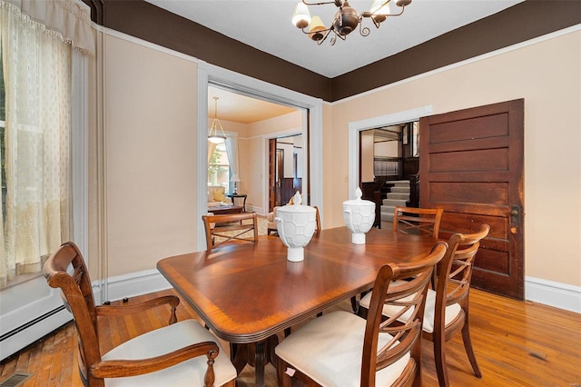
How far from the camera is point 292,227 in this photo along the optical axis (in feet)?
4.24

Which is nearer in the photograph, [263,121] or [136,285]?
[136,285]

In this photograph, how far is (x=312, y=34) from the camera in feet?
6.77

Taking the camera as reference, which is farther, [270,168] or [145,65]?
[270,168]

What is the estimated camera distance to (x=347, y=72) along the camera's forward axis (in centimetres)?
414

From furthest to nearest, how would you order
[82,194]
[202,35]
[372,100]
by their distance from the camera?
[372,100]
[202,35]
[82,194]

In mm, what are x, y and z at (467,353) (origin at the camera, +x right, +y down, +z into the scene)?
(990, 894, 1535)

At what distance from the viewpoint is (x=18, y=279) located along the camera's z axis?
1813mm

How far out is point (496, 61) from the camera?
2.76 meters

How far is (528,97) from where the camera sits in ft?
8.41

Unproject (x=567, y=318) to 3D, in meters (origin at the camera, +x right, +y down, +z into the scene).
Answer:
(2.23, 1.00, 2.21)

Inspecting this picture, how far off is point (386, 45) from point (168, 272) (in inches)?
137

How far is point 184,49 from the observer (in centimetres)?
287

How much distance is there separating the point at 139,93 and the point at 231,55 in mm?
1188

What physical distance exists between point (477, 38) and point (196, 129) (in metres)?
3.12

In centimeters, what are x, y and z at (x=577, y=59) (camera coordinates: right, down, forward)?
(242, -113, 231)

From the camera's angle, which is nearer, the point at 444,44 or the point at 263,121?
the point at 444,44

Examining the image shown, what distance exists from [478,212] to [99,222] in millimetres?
3581

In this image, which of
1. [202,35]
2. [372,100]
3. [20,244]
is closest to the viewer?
[20,244]

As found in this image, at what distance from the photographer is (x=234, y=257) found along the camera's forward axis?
149cm

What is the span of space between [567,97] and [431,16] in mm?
1423

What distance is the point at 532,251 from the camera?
2.58 metres

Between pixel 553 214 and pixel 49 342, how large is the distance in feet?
13.6
